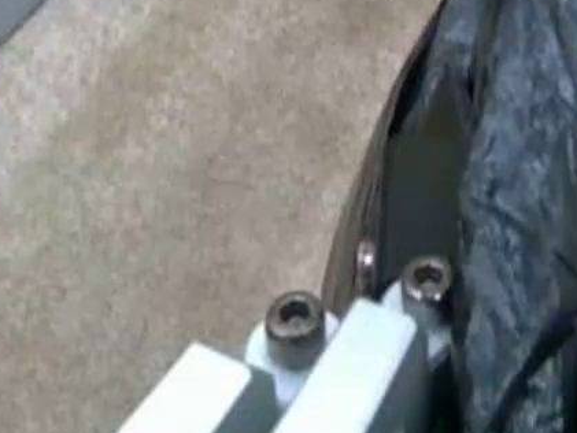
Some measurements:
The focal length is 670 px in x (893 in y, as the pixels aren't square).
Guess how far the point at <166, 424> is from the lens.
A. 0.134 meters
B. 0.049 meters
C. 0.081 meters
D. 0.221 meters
C. 0.081 meters
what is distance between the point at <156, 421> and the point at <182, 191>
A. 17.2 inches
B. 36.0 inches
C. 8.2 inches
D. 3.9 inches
A. 17.2 inches
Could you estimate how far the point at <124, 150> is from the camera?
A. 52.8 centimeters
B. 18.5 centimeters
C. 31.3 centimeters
A. 52.8 centimeters
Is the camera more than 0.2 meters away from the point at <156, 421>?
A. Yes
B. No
B. No
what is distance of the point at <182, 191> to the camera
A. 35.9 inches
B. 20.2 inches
B. 20.2 inches
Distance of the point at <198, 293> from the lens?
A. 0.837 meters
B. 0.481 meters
B. 0.481 meters
